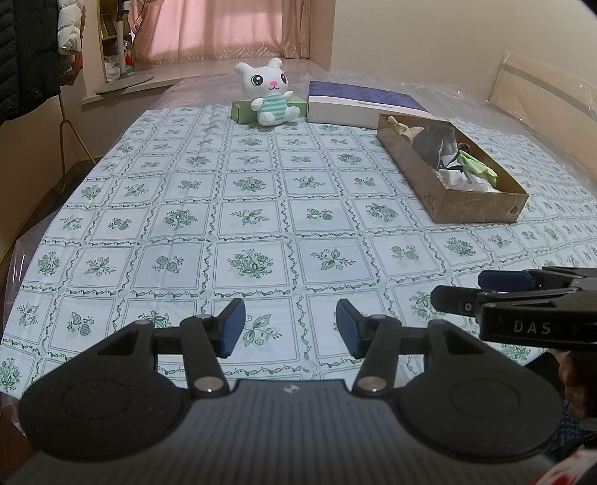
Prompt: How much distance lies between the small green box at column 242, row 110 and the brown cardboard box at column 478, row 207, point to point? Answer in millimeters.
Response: About 572 mm

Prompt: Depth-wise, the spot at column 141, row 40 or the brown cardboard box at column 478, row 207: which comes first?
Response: The brown cardboard box at column 478, row 207

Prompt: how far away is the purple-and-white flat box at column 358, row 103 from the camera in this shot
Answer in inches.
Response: About 26.2 in

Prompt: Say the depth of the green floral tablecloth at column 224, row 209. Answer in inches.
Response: About 15.7 in

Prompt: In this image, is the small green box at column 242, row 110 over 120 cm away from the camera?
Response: No

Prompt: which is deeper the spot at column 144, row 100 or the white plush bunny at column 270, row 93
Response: The spot at column 144, row 100

